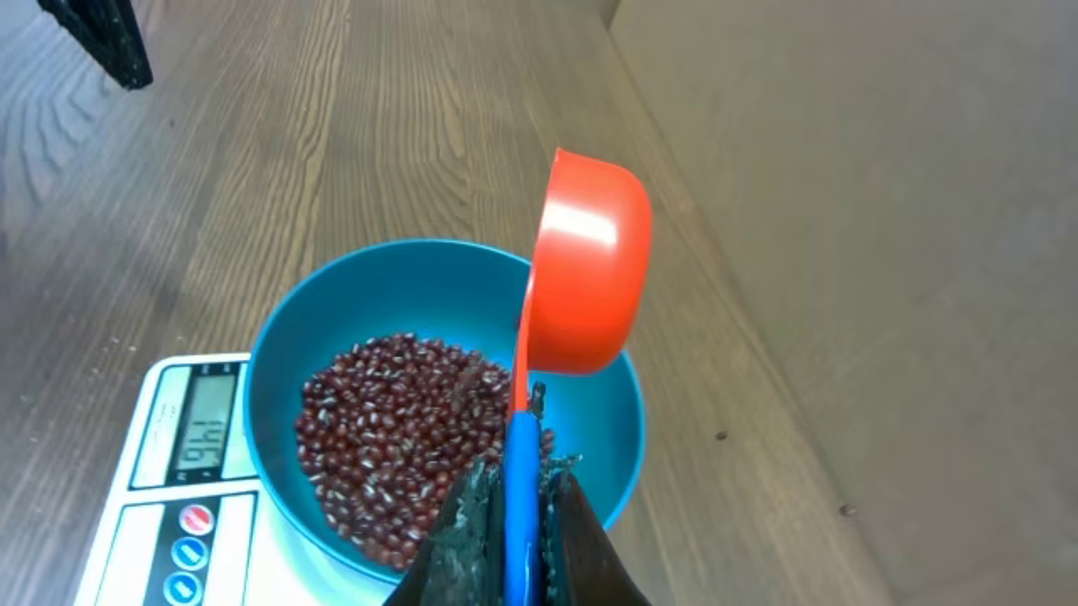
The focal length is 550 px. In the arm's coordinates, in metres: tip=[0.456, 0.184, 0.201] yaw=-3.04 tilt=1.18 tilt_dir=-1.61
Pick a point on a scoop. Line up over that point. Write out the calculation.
Scoop: at (593, 241)
Going straight down, the gripper lands at: (533, 500)
Error right in the image ≈ 0.010 m
Error up in the image ≈ 0.059 m
Image right, in the arm's axes = (cos(yaw), sin(yaw)) = (cos(-3.04), sin(-3.04)) = (-0.995, -0.101)
Image up, in the arm's axes = (-sin(yaw), cos(yaw)) = (0.101, -0.995)
Move = error right × image right + error up × image up = 0.010 × (-0.995, -0.101) + 0.059 × (0.101, -0.995) = (-0.004, -0.060) m
Target = tip + move = (0.456, 0.184) + (-0.004, -0.060) = (0.452, 0.124) m
Length of the move = √((-0.004)² + (-0.060)²) = 0.060 m
Lined up already (within 0.02 m)? 0.060 ≥ 0.02, so no
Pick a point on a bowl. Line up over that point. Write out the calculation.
Bowl: at (428, 287)
Going straight down, the gripper lands at: (533, 500)
Error right in the image ≈ -0.016 m
Error up in the image ≈ 0.163 m
Image right, in the arm's axes = (cos(yaw), sin(yaw)) = (cos(-3.04), sin(-3.04)) = (-0.995, -0.101)
Image up, in the arm's axes = (-sin(yaw), cos(yaw)) = (0.101, -0.995)
Move = error right × image right + error up × image up = -0.016 × (-0.995, -0.101) + 0.163 × (0.101, -0.995) = (0.032, -0.161) m
Target = tip + move = (0.456, 0.184) + (0.032, -0.161) = (0.488, 0.023) m
Length of the move = √(0.032² + (-0.161)²) = 0.164 m
Lined up already (within 0.02 m)? 0.164 ≥ 0.02, so no
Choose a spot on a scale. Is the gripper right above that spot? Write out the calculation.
Scale: at (196, 539)
Going straight down, the gripper lands at: (533, 500)
Error right in the image ≈ -0.089 m
Error up in the image ≈ 0.041 m, after correcting for the viewing angle (in raw pixels, the point is below the landing spot)
Image right, in the arm's axes = (cos(yaw), sin(yaw)) = (cos(-3.04), sin(-3.04)) = (-0.995, -0.101)
Image up, in the arm's axes = (-sin(yaw), cos(yaw)) = (0.101, -0.995)
Move = error right × image right + error up × image up = -0.089 × (-0.995, -0.101) + 0.041 × (0.101, -0.995) = (0.093, -0.032) m
Target = tip + move = (0.456, 0.184) + (0.093, -0.032) = (0.549, 0.152) m
Length of the move = √(0.093² + (-0.032)²) = 0.098 m
Lined up (within 0.02 m)? 0.098 ≥ 0.02, so no
